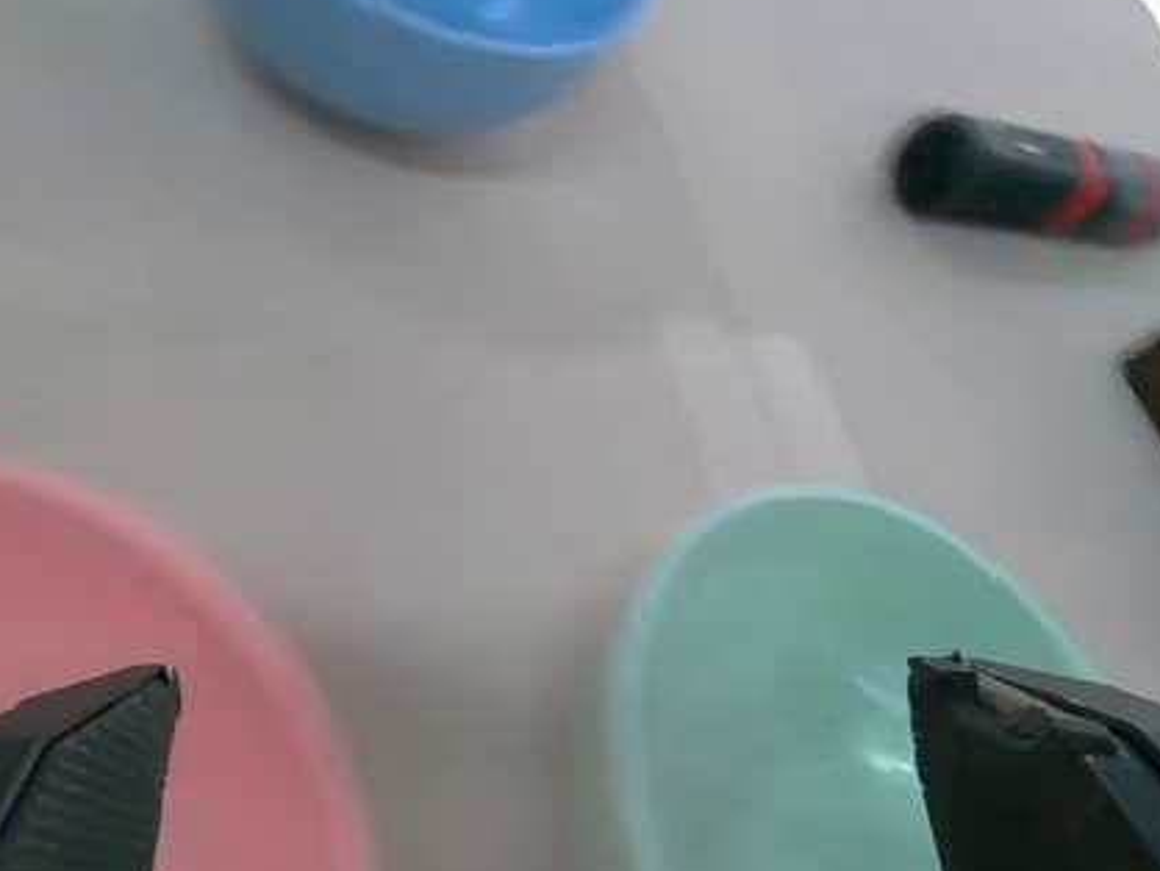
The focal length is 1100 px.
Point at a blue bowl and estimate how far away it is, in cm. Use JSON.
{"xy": [412, 20], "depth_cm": 23.1}
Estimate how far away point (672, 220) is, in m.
0.334
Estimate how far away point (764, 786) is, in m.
0.256
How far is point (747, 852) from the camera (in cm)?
24.8
